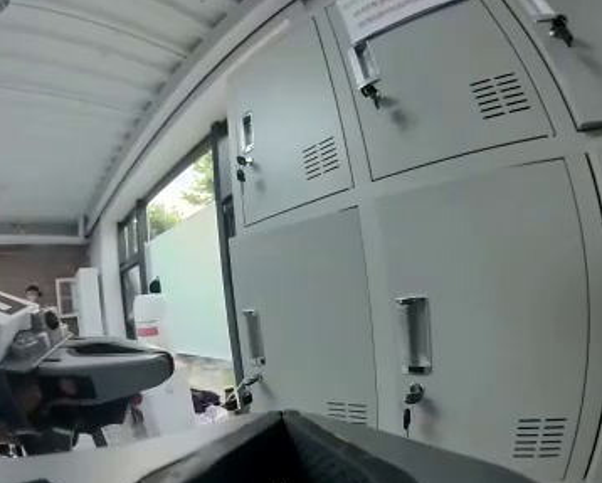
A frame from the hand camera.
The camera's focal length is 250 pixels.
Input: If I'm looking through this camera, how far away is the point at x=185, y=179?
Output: 2.28 m
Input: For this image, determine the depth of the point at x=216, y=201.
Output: 1.79 m
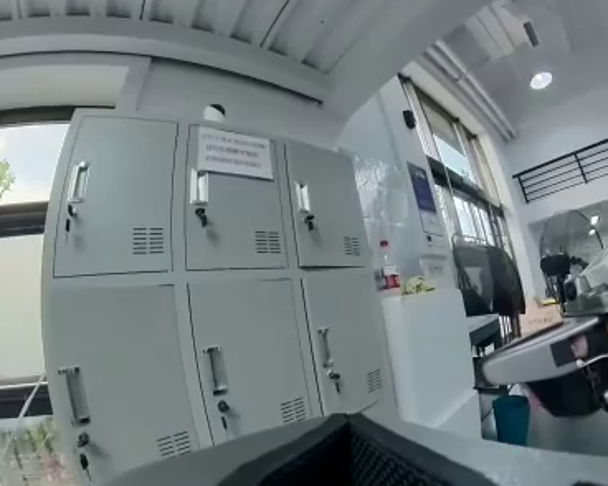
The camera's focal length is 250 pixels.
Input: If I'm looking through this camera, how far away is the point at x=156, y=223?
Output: 0.56 m
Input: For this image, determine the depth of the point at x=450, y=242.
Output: 2.12 m
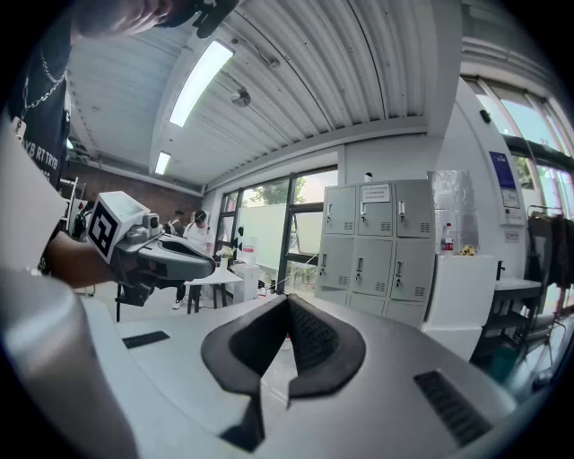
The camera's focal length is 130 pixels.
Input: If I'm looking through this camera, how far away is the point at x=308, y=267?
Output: 2.18 m
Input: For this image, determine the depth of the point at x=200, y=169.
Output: 3.15 m
